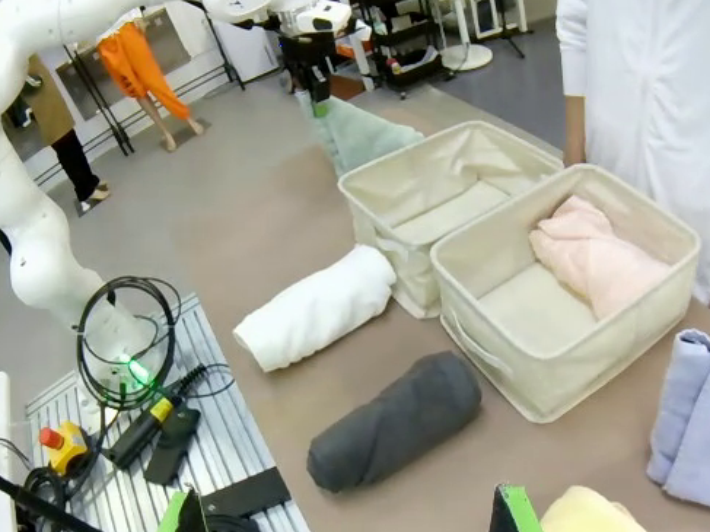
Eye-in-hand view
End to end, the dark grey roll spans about 21.3cm.
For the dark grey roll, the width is 8.1cm.
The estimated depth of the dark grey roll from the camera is 57.6cm.
